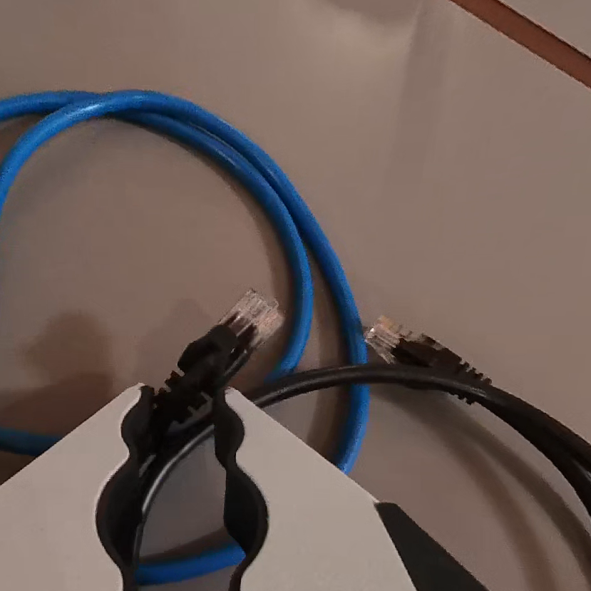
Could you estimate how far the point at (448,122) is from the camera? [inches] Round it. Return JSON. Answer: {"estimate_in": 11}
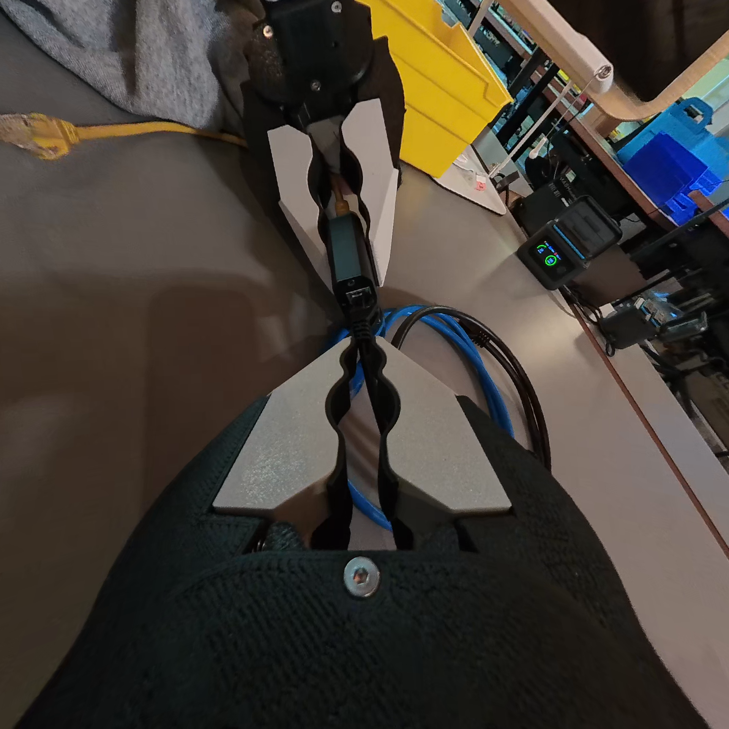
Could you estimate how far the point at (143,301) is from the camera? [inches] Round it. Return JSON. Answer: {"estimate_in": 6}
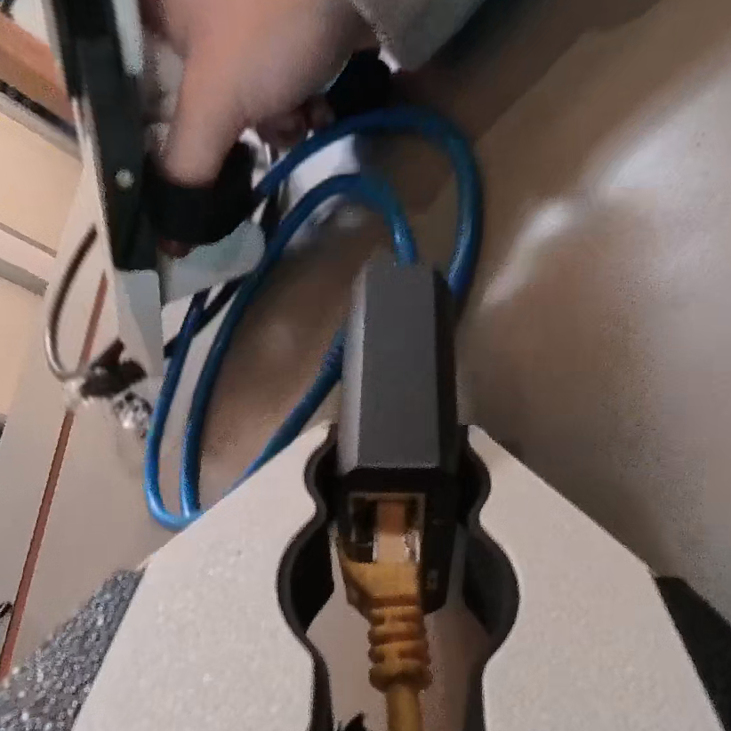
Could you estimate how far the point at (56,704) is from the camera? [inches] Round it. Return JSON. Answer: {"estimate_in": 3}
